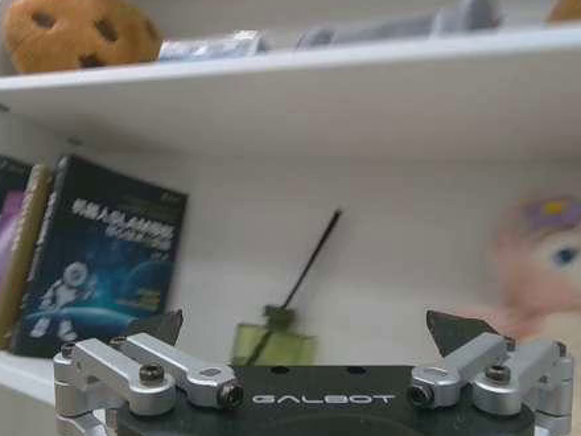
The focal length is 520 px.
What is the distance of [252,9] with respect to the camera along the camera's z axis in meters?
0.10

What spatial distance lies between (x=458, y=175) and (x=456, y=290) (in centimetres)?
1.7

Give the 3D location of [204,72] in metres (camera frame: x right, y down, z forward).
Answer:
(-0.011, -0.018, 0.064)

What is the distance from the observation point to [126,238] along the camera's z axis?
0.09 metres

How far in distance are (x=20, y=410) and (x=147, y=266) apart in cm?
5.0

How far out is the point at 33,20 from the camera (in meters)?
0.09

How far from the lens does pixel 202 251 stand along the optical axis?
0.10 meters

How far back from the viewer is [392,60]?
53mm

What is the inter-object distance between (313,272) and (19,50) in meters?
0.07

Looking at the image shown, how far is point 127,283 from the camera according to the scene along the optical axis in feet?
0.30

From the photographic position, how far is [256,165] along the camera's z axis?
0.312ft

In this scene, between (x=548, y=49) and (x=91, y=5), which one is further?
(x=91, y=5)

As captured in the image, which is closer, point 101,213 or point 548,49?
point 548,49

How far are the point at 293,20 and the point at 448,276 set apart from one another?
0.189 ft

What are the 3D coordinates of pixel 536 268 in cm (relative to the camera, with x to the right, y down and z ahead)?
(2.8, 0.6, 5.9)

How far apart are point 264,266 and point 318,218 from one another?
1.3cm

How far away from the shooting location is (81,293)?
0.281 ft

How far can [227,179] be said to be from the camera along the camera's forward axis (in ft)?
0.32

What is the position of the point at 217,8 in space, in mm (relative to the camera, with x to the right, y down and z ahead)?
(-16, -45, 110)

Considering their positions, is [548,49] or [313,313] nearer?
[548,49]

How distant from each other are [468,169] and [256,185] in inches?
1.46
